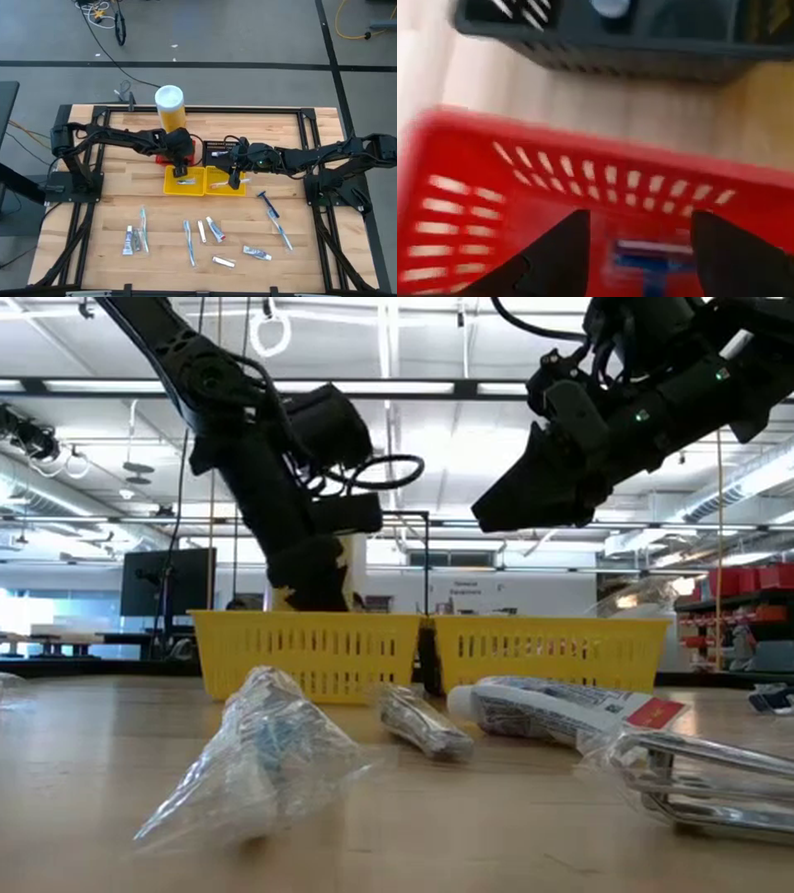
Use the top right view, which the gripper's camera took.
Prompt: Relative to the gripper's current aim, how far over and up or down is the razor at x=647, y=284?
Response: right: 0.4cm and down: 3.6cm

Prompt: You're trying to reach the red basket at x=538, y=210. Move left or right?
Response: left

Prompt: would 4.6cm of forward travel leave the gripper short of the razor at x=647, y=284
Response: no

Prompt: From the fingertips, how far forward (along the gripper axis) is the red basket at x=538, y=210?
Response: approximately 3.9cm

